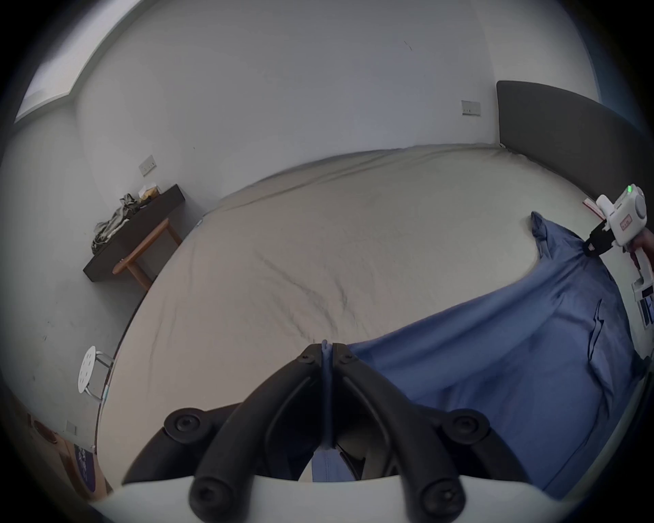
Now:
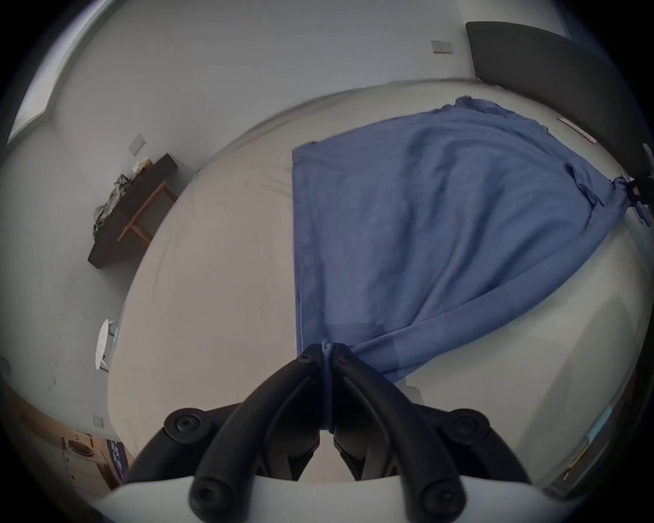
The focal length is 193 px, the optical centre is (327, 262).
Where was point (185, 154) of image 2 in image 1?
[194, 190]
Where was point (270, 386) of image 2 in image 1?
on the gripper
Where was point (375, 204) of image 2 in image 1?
hidden
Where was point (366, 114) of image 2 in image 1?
[395, 207]
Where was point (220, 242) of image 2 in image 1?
[219, 380]
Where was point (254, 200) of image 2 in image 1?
[259, 333]
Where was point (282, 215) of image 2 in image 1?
hidden
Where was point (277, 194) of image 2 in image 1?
[286, 338]
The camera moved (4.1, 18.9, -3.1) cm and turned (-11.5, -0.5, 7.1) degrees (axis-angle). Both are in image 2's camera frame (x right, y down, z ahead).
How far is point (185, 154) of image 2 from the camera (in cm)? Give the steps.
In image 1: (194, 190)
Lens distortion: too large to triangulate
Estimated depth ≈ 98.3 cm
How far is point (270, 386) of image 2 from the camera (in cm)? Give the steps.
In image 1: it moves with the camera, so can't triangulate
Estimated depth ≈ 6.6 cm
